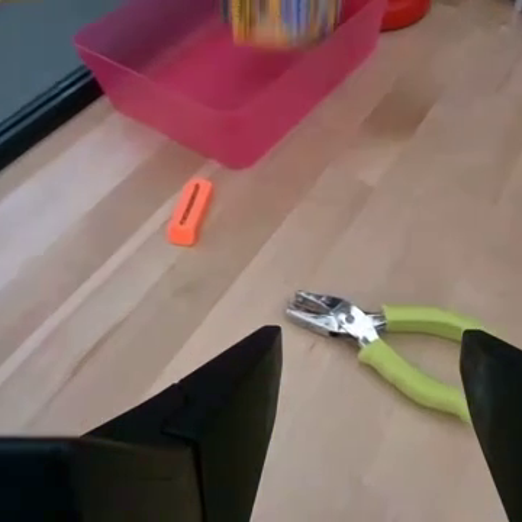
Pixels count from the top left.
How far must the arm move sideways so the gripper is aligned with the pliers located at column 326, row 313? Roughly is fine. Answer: Left: 10 mm.
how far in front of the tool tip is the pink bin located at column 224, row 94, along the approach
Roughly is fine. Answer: 392 mm.
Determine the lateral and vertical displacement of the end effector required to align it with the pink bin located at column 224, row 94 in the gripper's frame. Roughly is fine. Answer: Left: 112 mm and up: 56 mm.
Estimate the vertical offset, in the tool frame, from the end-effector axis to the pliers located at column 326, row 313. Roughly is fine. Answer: Down: 81 mm.
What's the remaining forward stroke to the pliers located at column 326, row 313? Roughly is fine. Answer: 187 mm.
